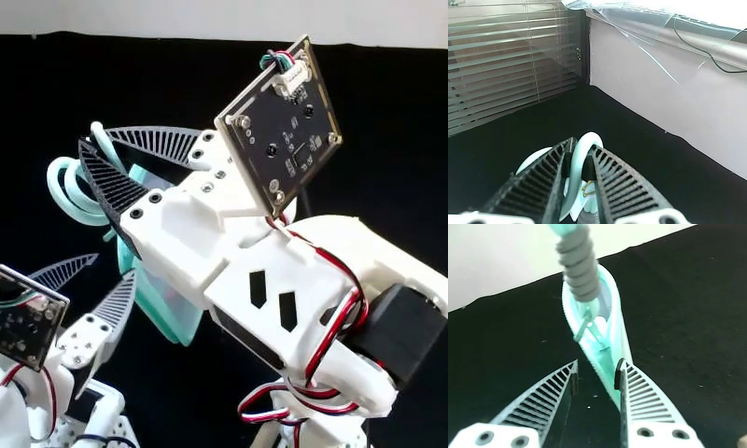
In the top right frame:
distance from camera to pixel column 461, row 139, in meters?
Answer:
about 0.642 m
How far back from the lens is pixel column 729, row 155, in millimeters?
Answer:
about 548 mm
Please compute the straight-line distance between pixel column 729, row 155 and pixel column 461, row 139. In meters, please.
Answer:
about 0.653 m
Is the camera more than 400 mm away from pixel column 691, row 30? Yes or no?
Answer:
yes
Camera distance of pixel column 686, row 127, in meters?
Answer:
about 0.609 m
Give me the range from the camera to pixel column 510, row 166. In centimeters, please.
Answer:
about 56.4 cm
